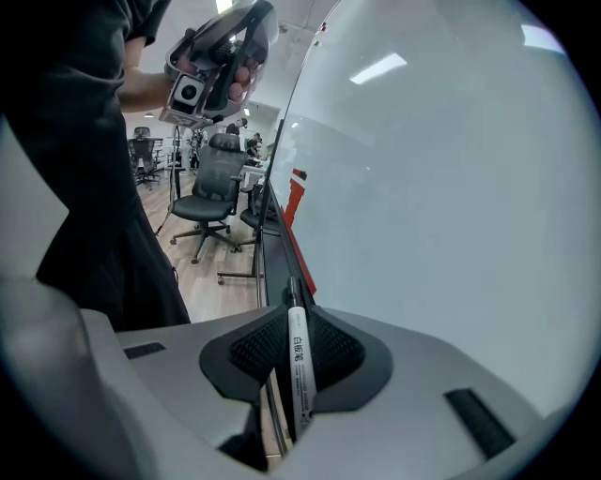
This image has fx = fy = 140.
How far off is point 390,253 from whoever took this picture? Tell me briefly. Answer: 8 cm from the camera.
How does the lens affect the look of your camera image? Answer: The wide-angle lens bends the view and leaves the corners dark.
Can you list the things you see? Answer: Marker, whiteboard, office chairs, person, gripper
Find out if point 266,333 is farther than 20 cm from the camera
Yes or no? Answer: No.
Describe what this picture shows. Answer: A gripper holds a white marker beside a large whiteboard in an office, with a person in dark clothes on the left holding another device and office chairs in the background.
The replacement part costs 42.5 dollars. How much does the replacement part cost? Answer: The replacement part costs 42.5 dollars.
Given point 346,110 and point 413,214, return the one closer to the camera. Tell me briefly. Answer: Point 413,214, by the look of it.
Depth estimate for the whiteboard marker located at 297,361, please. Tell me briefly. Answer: Depth: 9 cm.
